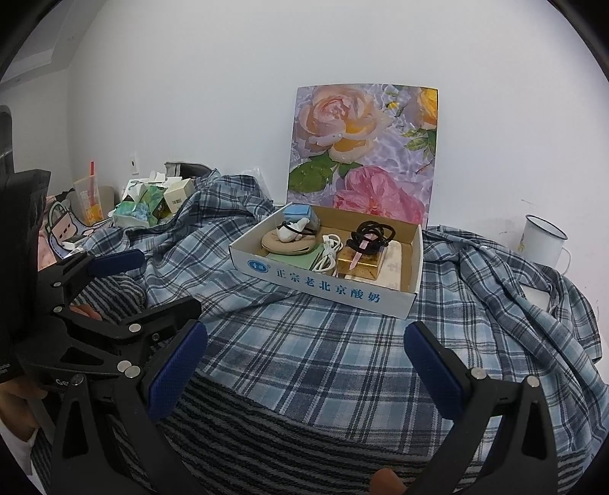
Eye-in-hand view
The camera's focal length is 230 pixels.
Tell me the distance from the camera to the surface at (377, 152). I need it in centimeters. A rough figure will do.
39 cm.
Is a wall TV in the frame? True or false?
False.
What's the depth to the white cardboard box at pixel (324, 288) (centimeters)? A rough figure will do.
25 cm.
Where in the image do you see a blue plaid shirt, and how far from the camera (in centimeters)?
(327, 343), 21 cm
Who is nearer to the camera, the surface at (344, 397) or the surface at (348, 194)?
The surface at (344, 397).
